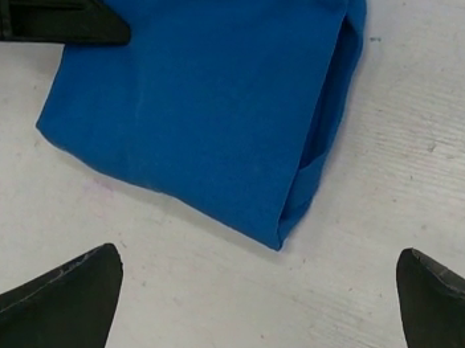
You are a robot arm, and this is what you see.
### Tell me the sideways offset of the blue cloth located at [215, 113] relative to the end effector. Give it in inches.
left by 1.4

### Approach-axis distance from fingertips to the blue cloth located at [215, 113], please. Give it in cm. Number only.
17.8

